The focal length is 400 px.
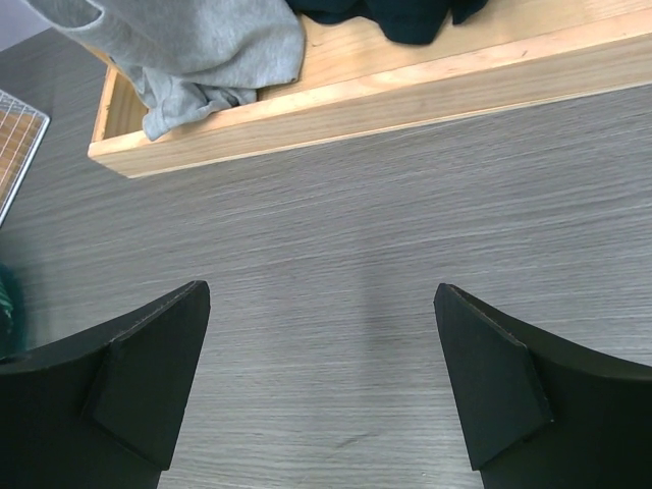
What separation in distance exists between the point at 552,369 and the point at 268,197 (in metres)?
0.306

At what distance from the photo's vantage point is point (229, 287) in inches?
13.62

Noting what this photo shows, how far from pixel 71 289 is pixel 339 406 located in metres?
0.322

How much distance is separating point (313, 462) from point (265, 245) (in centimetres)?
17.2

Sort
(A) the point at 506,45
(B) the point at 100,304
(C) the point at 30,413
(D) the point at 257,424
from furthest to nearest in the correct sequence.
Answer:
(B) the point at 100,304, (D) the point at 257,424, (A) the point at 506,45, (C) the point at 30,413

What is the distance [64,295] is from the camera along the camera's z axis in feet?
1.391

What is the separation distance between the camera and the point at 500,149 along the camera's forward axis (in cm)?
28.9

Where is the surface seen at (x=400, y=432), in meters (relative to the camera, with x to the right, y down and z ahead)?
(0.049, 0.125, 0.263)

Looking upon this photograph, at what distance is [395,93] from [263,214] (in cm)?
15.1

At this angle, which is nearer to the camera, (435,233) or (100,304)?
(435,233)

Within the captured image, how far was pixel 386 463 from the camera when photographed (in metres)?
0.262

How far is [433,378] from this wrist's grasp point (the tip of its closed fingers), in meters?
0.154

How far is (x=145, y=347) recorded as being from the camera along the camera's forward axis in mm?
98

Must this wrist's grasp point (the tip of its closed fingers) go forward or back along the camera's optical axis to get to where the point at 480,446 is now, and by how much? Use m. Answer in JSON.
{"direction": "back", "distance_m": 0.043}

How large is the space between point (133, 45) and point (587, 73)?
0.971 feet

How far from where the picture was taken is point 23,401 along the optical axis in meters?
0.060

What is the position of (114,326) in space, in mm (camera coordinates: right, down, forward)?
(-52, 20, 97)

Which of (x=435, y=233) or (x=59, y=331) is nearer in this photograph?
(x=435, y=233)

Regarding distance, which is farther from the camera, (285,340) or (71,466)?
(285,340)

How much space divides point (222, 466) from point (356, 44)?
371 mm

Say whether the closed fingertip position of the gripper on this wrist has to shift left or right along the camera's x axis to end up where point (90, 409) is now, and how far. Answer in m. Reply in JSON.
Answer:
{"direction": "left", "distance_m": 0.043}

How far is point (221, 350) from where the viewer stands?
332 mm

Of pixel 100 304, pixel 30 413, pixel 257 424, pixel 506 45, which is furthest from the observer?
pixel 100 304

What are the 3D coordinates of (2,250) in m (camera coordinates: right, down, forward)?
(-0.403, 0.008, 0.490)

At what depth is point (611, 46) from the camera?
23.3 cm

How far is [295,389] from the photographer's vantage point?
29.9cm

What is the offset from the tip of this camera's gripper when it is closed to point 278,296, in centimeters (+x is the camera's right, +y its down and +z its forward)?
(-3.7, 2.5, 17.6)
